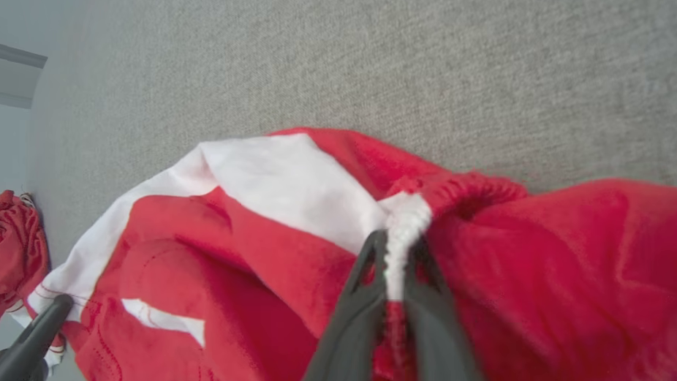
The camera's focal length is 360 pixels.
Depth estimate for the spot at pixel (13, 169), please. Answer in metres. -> About 0.884 m
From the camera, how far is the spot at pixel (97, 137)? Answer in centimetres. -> About 31.1 cm
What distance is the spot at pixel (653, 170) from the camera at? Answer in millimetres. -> About 76 mm
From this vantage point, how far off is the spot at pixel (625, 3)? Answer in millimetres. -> About 81 mm
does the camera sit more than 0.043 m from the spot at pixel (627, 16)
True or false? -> True
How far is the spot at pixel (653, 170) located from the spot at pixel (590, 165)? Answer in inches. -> About 0.5 in
